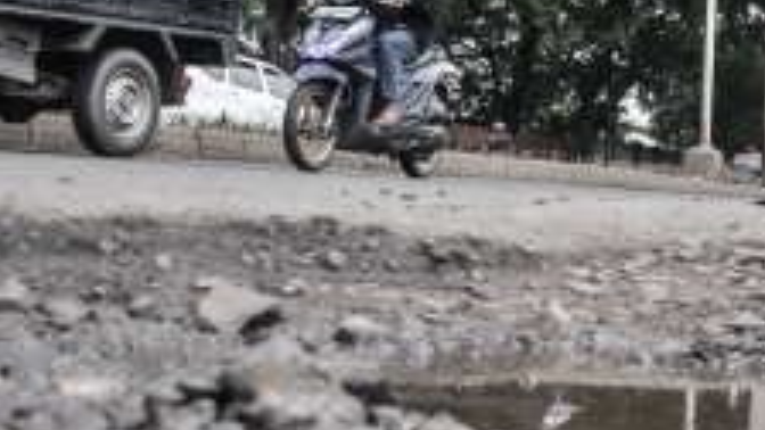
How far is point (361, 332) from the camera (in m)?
3.210
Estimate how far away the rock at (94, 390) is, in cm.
224.6
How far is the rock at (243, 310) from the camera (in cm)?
312.7
